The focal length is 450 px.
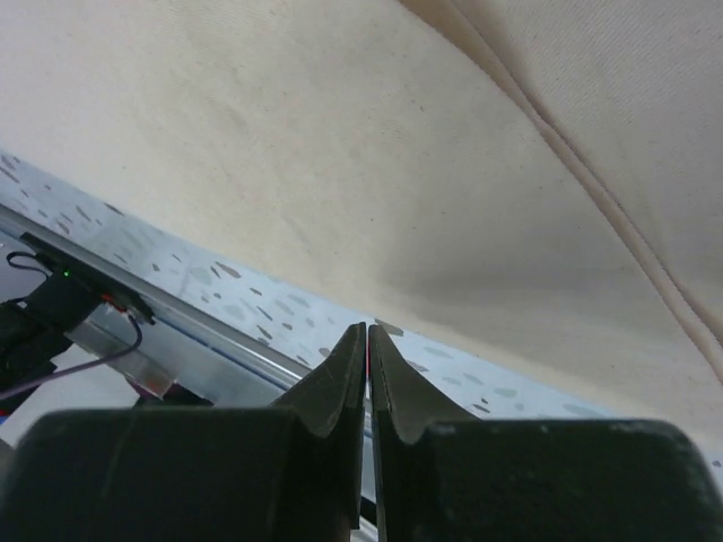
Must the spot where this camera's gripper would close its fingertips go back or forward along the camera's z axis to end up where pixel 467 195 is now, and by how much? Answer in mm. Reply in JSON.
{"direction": "back", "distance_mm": 26}

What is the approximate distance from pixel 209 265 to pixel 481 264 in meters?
0.219

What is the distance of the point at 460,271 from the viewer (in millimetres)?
149

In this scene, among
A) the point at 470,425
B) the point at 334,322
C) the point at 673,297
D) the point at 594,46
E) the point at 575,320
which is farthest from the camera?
the point at 334,322

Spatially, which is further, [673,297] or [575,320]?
[575,320]

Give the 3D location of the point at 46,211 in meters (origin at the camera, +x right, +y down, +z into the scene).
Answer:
(-0.313, -0.064, 0.425)

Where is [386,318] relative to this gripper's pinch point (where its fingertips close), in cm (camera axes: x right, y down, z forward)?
(0.8, -0.1, 3.4)

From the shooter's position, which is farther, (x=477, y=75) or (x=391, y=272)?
(x=391, y=272)

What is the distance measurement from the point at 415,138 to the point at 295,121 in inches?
1.29

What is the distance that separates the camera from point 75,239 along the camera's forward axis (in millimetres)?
463

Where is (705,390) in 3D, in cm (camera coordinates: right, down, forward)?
(10.4, 3.5, 13.6)

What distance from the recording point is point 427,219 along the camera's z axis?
13.6cm

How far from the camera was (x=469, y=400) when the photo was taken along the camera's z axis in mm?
260

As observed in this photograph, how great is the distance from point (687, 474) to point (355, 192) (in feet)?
0.378

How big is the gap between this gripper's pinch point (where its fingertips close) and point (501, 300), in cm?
4.7

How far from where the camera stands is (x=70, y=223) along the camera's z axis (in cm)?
41.3

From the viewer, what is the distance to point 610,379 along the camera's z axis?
0.153 meters

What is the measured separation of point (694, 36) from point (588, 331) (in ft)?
0.293

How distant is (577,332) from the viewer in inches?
5.72

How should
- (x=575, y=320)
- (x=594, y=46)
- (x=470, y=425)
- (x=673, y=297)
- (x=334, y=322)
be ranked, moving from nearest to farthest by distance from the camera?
1. (x=470, y=425)
2. (x=594, y=46)
3. (x=673, y=297)
4. (x=575, y=320)
5. (x=334, y=322)

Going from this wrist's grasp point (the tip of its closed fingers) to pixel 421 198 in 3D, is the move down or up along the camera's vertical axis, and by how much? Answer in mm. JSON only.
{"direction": "up", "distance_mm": 41}

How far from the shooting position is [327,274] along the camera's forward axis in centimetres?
17.4

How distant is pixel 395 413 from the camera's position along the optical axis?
0.074 metres

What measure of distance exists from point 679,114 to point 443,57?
49mm

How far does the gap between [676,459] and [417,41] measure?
87 mm

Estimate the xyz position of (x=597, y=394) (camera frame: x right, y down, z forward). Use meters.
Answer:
(0.083, 0.043, 0.161)

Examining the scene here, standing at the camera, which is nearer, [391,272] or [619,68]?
[619,68]
